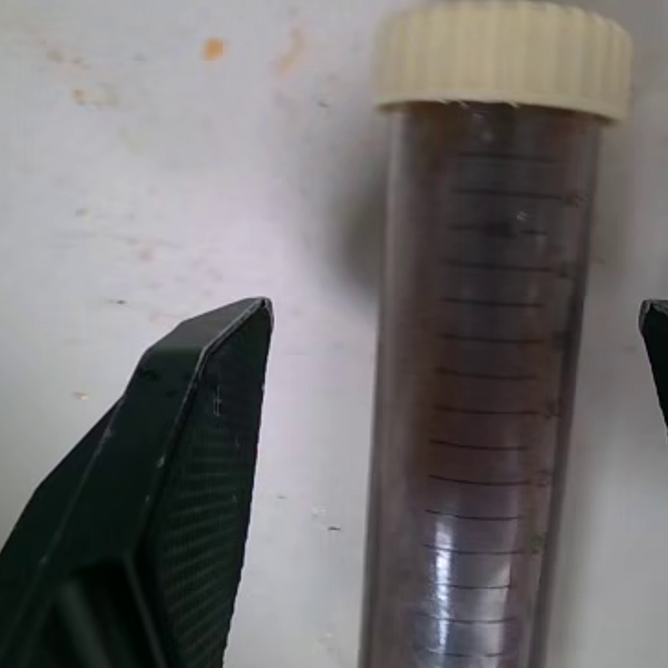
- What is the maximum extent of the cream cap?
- 1.3 in
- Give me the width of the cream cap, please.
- 0.5 in
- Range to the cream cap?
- 3.4 in
